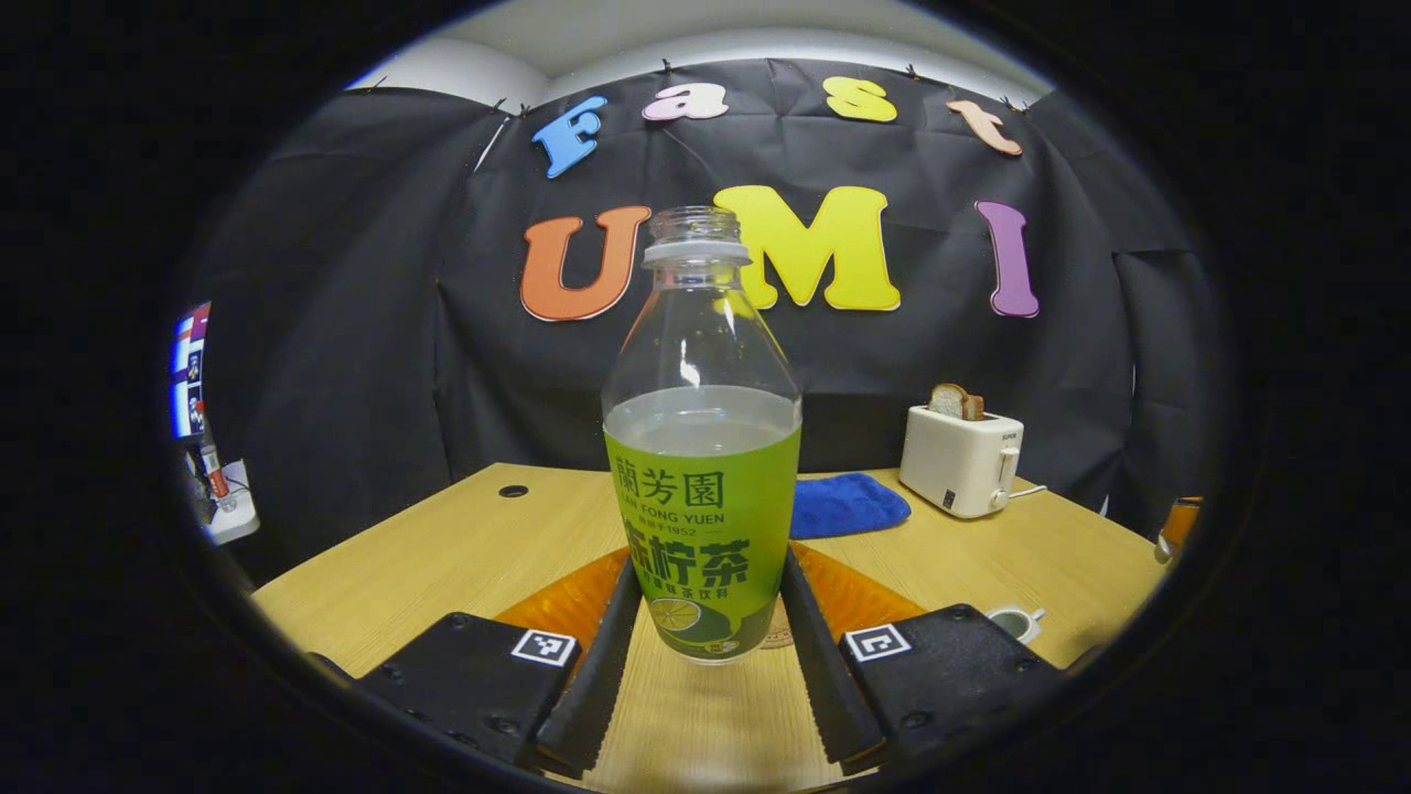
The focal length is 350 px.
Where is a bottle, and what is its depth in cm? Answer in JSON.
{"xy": [702, 406], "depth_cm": 8.7}
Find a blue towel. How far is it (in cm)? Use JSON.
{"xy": [844, 503], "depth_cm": 44.0}
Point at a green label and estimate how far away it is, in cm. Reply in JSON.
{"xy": [708, 505], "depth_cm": 8.9}
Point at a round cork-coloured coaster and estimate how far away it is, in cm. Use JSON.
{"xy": [776, 637], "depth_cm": 21.3}
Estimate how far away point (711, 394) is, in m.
0.09
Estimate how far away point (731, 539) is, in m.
0.09
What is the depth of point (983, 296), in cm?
53.0
